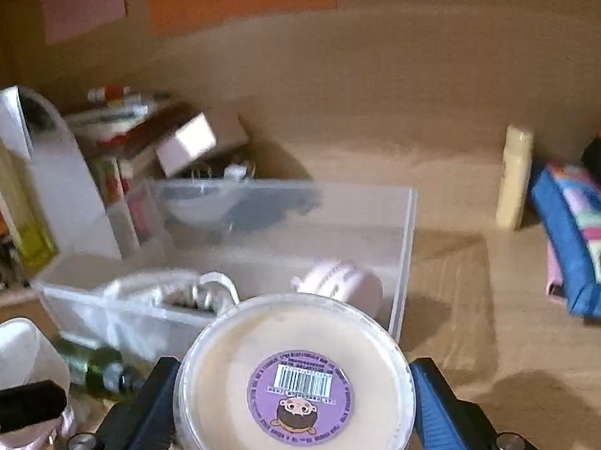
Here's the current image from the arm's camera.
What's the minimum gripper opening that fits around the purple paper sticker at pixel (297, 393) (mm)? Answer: Close to 29mm.
